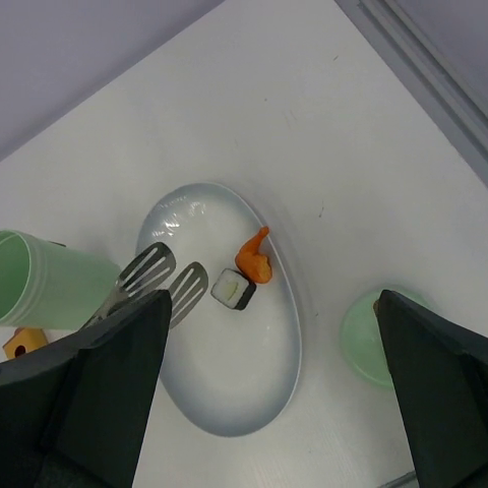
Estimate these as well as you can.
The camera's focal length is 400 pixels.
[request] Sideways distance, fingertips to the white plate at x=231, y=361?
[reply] About 5.3 centimeters to the left.
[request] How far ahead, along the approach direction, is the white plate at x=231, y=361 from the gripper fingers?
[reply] 12.3 centimeters along the approach axis.
